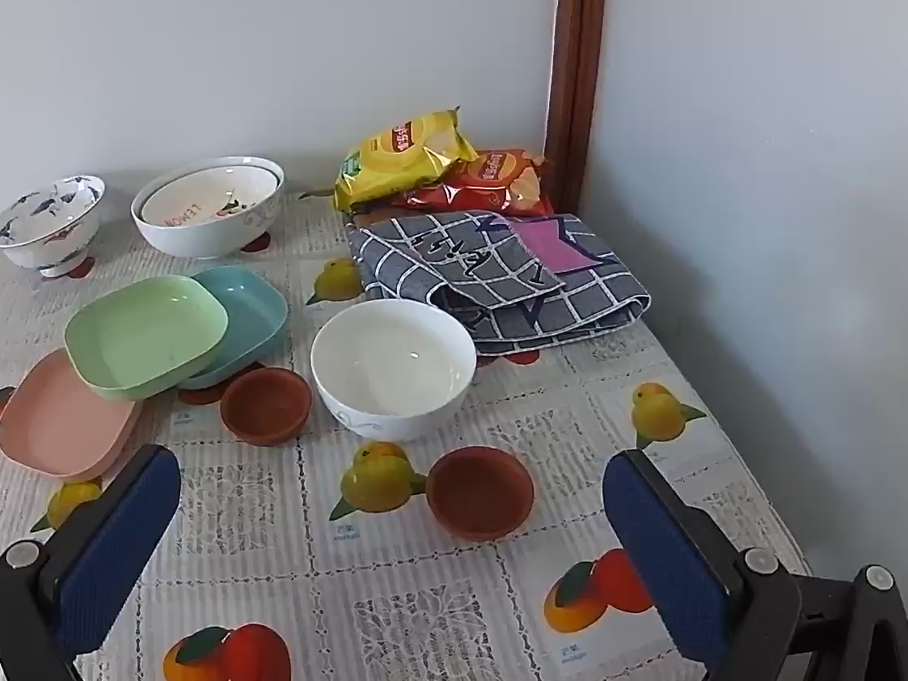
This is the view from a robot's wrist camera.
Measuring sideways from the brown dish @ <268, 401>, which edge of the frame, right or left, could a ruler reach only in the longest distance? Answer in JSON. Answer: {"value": "right"}
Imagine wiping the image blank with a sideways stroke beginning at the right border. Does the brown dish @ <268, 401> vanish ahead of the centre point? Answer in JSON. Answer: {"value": "no"}
